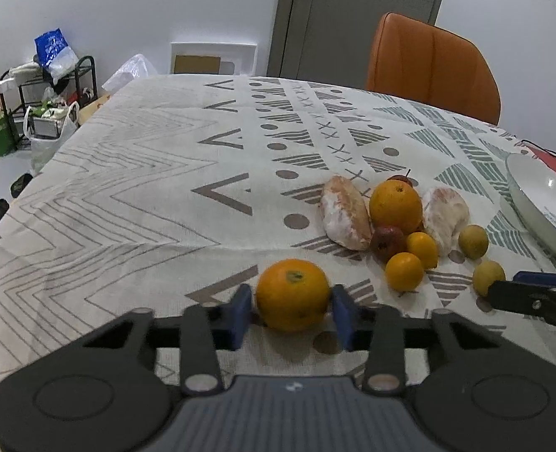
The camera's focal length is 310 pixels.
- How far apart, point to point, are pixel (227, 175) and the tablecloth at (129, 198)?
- Approximately 7.8 centimeters.
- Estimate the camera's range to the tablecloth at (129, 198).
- The depth is 20.9 centimeters.
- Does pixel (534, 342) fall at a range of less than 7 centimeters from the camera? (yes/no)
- no
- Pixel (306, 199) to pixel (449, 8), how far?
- Roughly 173.9 centimeters in a straight line.
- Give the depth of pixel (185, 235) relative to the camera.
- Pixel (185, 235) sits about 19.4 centimeters away.
